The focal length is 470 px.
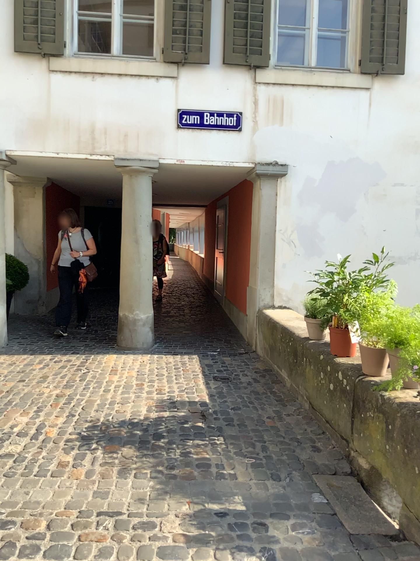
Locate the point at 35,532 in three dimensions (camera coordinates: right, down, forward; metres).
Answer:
(-0.82, 1.18, 2.17)

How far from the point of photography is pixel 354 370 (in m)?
3.00

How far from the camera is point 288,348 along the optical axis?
14.3 feet

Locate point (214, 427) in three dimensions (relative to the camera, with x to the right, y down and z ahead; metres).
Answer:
(0.03, 1.11, 3.49)

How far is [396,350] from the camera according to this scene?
108 inches

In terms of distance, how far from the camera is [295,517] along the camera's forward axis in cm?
243

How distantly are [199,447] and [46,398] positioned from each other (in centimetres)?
148

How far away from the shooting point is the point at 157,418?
359cm

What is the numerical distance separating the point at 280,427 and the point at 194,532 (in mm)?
1412

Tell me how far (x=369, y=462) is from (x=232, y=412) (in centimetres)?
127

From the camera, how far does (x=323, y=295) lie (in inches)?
137

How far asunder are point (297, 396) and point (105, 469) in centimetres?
192

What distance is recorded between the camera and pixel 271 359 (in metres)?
5.00

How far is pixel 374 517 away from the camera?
2504mm

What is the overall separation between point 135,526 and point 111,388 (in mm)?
2053

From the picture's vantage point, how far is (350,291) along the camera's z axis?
11.1 feet

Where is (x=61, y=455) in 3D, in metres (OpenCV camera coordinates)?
(-0.94, 1.11, 2.92)
